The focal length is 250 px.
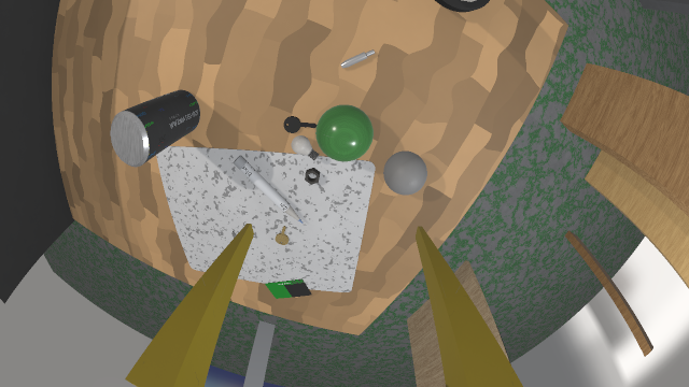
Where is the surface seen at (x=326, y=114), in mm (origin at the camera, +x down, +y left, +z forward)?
(-86, 19, 266)

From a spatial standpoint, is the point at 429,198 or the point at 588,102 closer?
the point at 429,198

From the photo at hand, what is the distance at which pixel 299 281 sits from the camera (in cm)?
47.0

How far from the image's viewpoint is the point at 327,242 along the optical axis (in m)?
0.42

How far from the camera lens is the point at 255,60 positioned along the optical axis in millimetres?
272

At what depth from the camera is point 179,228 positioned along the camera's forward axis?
0.41 meters

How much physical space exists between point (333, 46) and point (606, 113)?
149.5 centimetres

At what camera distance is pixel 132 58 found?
25.1 centimetres

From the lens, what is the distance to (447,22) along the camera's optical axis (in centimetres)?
24.1

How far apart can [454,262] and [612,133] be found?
1363 millimetres

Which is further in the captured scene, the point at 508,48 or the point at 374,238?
the point at 374,238

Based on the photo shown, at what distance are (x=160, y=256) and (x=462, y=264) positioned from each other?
1827 mm

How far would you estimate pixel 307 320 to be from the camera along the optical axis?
1.817 ft

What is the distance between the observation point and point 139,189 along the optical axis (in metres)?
0.37

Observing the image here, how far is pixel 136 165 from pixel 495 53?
45.6cm

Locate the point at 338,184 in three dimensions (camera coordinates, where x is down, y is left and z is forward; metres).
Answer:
(-0.013, 0.008, 0.359)

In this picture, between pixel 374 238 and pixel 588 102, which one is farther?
pixel 588 102
